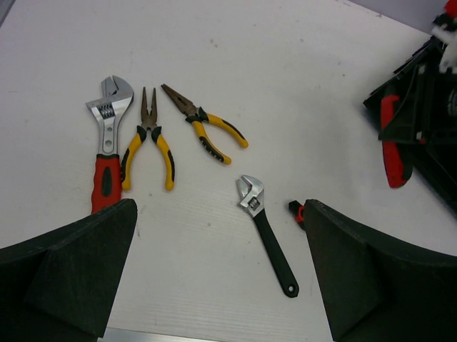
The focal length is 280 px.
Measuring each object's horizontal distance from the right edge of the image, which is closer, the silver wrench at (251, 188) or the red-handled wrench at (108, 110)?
the silver wrench
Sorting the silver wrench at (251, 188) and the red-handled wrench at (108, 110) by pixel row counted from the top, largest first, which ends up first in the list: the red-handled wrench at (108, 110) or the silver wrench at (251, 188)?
the silver wrench
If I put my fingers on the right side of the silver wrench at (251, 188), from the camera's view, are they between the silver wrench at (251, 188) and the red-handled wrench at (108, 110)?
no
